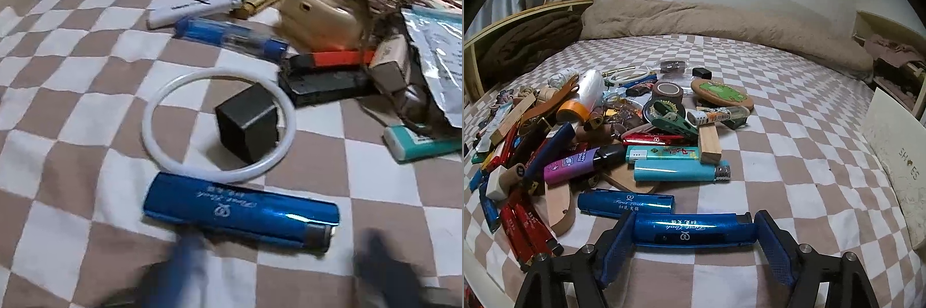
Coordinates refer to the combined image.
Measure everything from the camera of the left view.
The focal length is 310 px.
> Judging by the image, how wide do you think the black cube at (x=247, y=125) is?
31 mm.
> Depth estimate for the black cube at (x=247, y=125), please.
135 mm.
